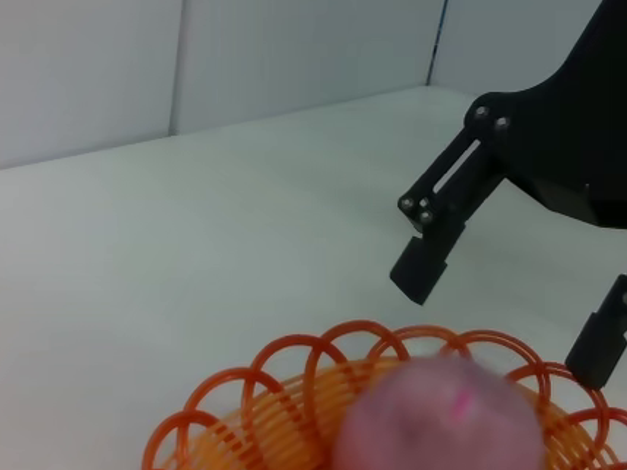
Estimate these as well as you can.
<question>between point column 481, row 361 and point column 129, row 81 which is further from camera</question>
<answer>point column 129, row 81</answer>
<question>Nearer to camera: point column 40, row 151, or point column 331, row 16?</question>
<answer>point column 40, row 151</answer>
<question>Relative to the camera, is point column 566, row 448 nearer than point column 127, row 88?</question>
<answer>yes</answer>
<question>How far apart, point to point, are point column 331, row 16 and point column 566, row 448?</question>
<answer>~49.2 cm</answer>
